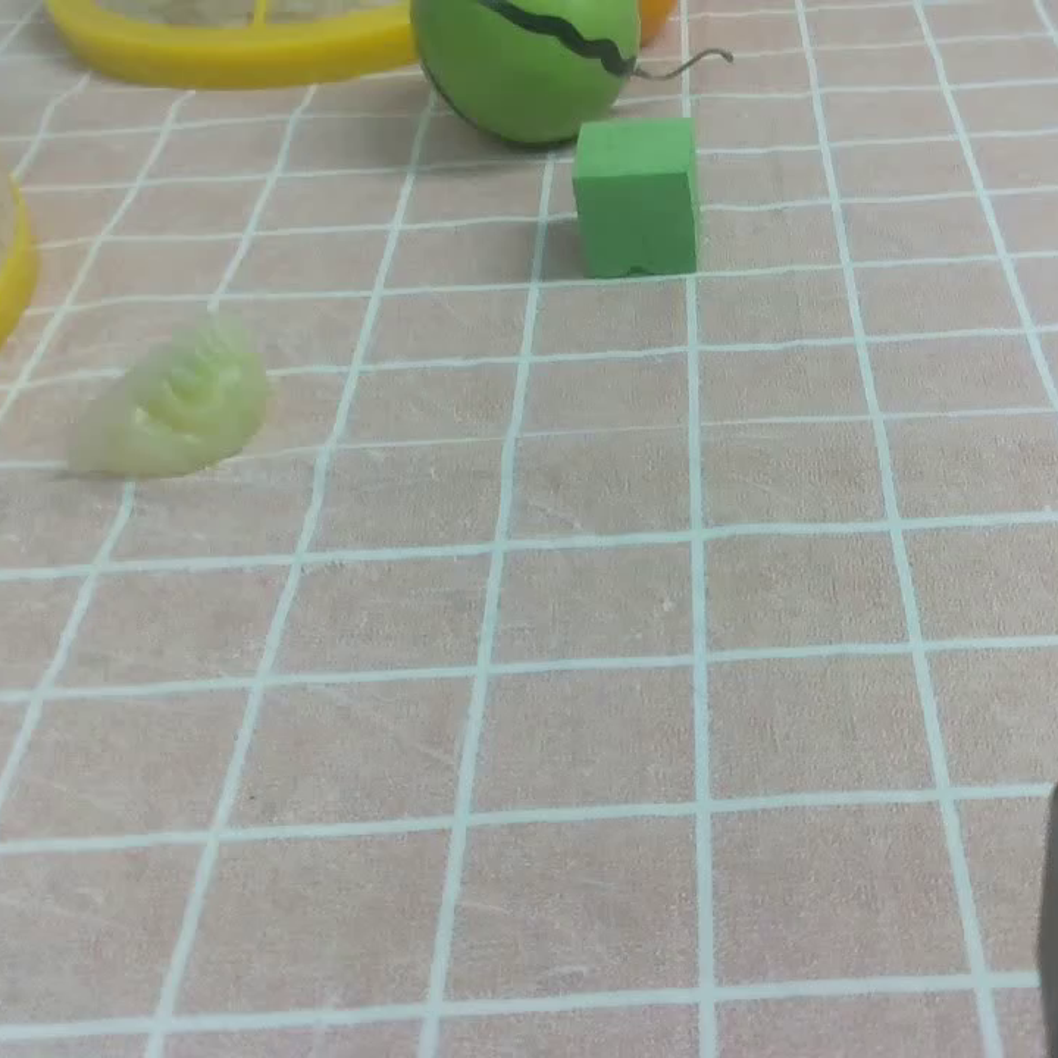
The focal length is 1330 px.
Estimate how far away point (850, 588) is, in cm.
31.6
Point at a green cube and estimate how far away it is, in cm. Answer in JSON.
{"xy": [634, 166], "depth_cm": 39.5}
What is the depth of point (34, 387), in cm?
38.7
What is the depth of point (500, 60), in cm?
43.7
